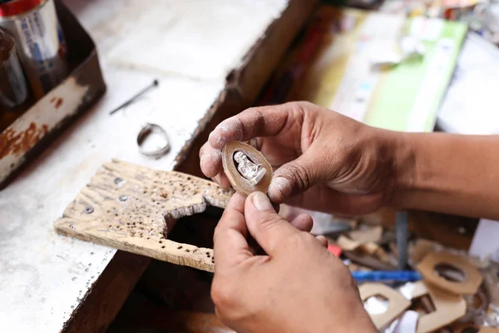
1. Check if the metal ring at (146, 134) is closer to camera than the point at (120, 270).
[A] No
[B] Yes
[A]
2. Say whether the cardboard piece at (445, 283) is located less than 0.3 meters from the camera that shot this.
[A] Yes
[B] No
[B]
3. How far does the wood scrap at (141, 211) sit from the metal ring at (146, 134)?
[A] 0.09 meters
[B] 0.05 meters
[A]
